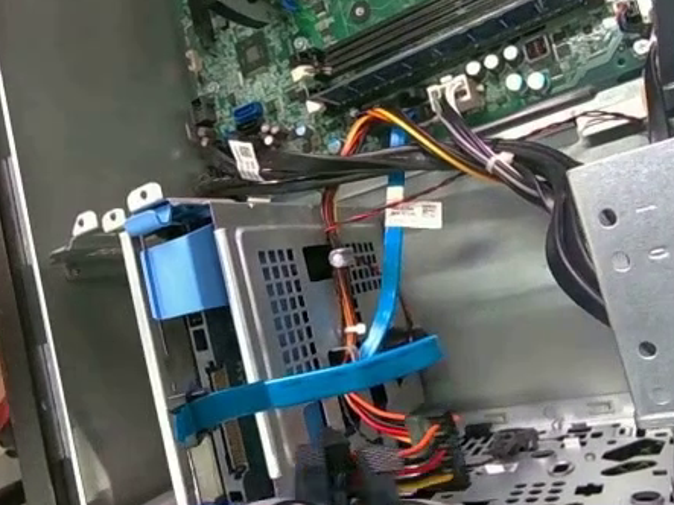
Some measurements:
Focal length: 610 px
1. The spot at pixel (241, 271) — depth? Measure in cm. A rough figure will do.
22 cm
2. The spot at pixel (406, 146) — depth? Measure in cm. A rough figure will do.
27 cm
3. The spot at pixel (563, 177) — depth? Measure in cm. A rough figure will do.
22 cm
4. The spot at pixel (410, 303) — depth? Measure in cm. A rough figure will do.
34 cm
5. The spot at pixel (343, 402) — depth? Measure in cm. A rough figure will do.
26 cm
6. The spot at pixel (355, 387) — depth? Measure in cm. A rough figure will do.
16 cm
